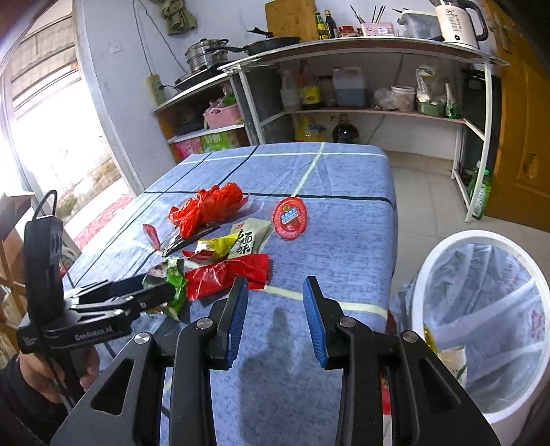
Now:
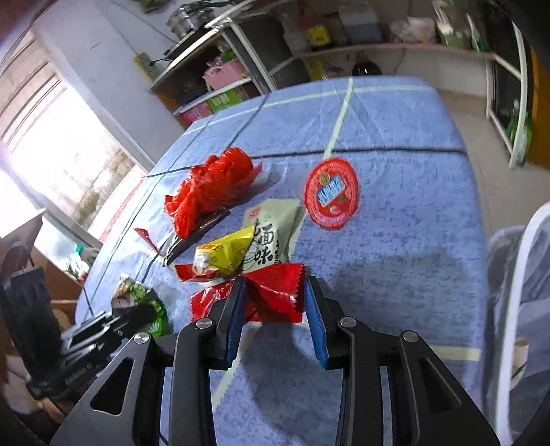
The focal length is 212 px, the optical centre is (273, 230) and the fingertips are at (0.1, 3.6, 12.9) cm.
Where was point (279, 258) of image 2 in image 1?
[253, 252]
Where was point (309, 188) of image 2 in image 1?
[277, 212]
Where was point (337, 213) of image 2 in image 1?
[291, 230]
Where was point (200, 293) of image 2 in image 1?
[194, 270]
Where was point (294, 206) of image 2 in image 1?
[266, 224]
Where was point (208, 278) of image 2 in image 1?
[208, 255]
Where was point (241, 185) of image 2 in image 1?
[233, 208]
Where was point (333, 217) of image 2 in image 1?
[289, 232]
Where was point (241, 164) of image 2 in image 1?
[236, 193]
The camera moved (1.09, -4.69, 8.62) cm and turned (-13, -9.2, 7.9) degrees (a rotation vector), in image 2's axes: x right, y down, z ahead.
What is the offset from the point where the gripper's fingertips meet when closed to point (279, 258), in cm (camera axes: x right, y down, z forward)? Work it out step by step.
Match in image 1: (253, 252)
Lens distortion: small
Corrected for the turn = (253, 252) rotated by (13, 9.2, -7.9) degrees = (287, 204)
Parallax in y = 204 - 258 = -54 px
Pixels from centre = 204 - 230 = -26 px
Depth = (focal length · move down - pixels from centre · move ahead) / parallax = (212 · (-4.69) - (-26) · 8.62) / (-54) = (-994.28 - (-224.12)) / (-54) = -770.16 / (-54) = 14.3 cm
Right of the camera = (x - centre x) · depth / focal length = (279 - 273) · 14.3 / 212 = 0.4 cm
Down from the camera = (y - centre y) · depth / focal length = (258 - 230) · 14.3 / 212 = 1.9 cm
Offset = (right, down, depth) - fingertips = (0.4, 1.9, 14.3) - (0.1, 3.6, 12.9) = (0.3, -1.7, 1.4) cm
Between the fingers? no
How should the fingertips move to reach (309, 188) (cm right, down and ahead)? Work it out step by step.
Match in image 1: (277, 212)
Lens distortion: small
Corrected for the turn = (277, 212) rotated by (13, 9.2, -7.9) degrees = (306, 158)
Parallax in y = 158 - 188 = -30 px
Pixels from centre = 158 - 230 = -72 px
Depth = (focal length · move down - pixels from centre · move ahead) / parallax = (212 · (-4.69) - (-72) · 8.62) / (-30) = (-994.28 - (-620.64)) / (-30) = -373.64 / (-30) = 12.5 cm
Right of the camera = (x - centre x) · depth / focal length = (309 - 273) · 12.5 / 212 = 2.1 cm
Down from the camera = (y - centre y) · depth / focal length = (188 - 230) · 12.5 / 212 = -2.5 cm
Offset = (right, down, depth) - fingertips = (2.1, -2.5, 12.5) - (0.1, 3.6, 12.9) = (2.0, -6.1, -0.4) cm
Between the fingers? no
